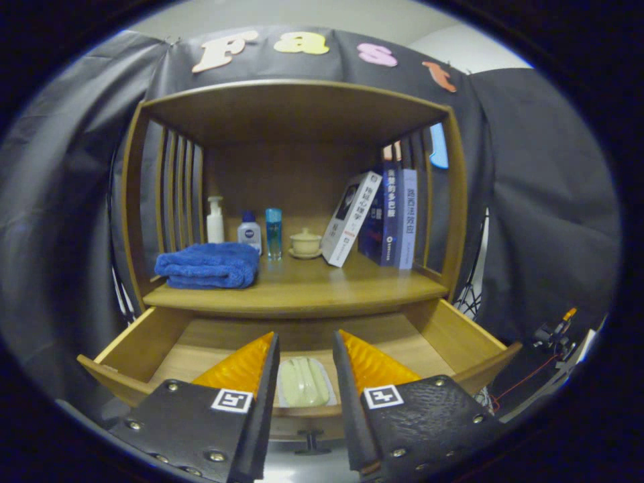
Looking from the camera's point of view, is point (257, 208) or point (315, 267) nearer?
point (315, 267)

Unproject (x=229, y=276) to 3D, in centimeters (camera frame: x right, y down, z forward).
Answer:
(-14.9, 6.5, 33.0)

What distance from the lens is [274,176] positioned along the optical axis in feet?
1.924

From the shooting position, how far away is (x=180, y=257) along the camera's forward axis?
0.317 meters

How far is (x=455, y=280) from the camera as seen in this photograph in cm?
33.0

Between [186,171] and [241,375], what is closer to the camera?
[241,375]

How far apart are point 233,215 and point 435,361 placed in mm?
629

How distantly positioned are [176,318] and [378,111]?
1.974 ft

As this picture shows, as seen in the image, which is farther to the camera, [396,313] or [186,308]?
[396,313]

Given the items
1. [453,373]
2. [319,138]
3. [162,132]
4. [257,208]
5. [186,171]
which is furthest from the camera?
[257,208]

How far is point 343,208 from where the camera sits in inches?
21.38

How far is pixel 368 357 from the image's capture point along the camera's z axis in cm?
10.6

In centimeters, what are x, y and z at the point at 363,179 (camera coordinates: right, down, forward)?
(9.5, -16.2, 47.8)

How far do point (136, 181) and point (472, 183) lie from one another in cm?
109.3

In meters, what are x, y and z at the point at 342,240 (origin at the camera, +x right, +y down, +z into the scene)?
(0.044, -0.003, 0.473)

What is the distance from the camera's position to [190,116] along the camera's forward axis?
298 mm

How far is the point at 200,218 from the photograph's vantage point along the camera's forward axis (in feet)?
1.714

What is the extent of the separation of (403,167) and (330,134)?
205 mm

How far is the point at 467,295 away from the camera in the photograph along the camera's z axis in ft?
3.473

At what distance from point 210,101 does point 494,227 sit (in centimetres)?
121.6

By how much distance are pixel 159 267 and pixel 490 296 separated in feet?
4.517

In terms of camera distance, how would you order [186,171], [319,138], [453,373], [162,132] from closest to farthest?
1. [453,373]
2. [162,132]
3. [186,171]
4. [319,138]

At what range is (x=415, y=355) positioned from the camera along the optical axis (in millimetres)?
311
